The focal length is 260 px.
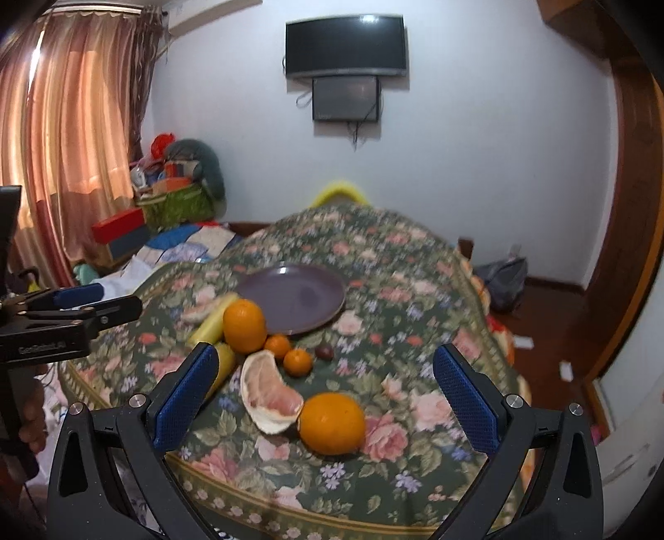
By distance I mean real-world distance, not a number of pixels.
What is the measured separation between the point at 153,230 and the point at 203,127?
0.852 metres

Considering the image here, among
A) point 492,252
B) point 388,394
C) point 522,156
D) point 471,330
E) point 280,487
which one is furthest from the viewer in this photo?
point 492,252

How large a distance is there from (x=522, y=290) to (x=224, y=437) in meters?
1.682

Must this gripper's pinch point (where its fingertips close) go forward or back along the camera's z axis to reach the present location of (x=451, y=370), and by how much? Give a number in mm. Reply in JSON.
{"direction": "back", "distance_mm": 35}

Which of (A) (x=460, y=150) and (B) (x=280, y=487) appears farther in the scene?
(A) (x=460, y=150)

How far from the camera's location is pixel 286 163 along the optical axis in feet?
5.134

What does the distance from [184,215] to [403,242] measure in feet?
4.847

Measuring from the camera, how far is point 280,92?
132.6cm

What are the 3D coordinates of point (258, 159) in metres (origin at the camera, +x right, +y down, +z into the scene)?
(-0.450, -0.792, 1.588)

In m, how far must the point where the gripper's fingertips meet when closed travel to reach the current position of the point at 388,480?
0.168

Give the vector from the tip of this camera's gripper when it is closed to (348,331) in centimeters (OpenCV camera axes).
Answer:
(3.2, 4.3, 23.1)

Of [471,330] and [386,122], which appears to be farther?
[386,122]

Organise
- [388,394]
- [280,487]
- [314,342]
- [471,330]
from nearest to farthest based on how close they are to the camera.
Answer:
1. [280,487]
2. [388,394]
3. [314,342]
4. [471,330]

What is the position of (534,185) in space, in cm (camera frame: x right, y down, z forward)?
(137.0, -58.7, 118.1)

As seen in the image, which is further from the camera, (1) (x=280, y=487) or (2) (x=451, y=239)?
(2) (x=451, y=239)

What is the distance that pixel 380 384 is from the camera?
283mm

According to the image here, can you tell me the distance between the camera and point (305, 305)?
419 mm

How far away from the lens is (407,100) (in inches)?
46.78

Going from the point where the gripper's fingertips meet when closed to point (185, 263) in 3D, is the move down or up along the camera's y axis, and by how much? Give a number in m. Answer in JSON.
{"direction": "up", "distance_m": 0.064}

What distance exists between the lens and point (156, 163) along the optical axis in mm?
1526

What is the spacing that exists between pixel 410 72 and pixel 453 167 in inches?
25.21

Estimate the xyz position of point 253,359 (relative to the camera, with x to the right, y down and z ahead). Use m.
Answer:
(-0.084, 0.099, 0.283)

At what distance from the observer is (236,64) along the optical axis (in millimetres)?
1258

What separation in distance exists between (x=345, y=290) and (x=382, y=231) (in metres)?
0.318

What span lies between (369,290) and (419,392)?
8.94 inches

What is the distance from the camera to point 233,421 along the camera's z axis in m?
0.220

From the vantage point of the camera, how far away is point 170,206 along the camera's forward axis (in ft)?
4.695
